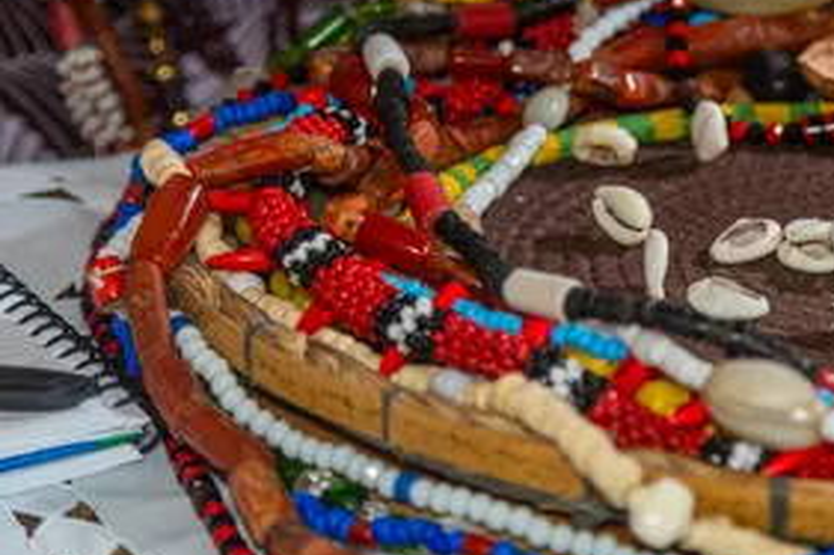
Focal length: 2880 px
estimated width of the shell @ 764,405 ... 0.018 m
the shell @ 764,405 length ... 0.026 m
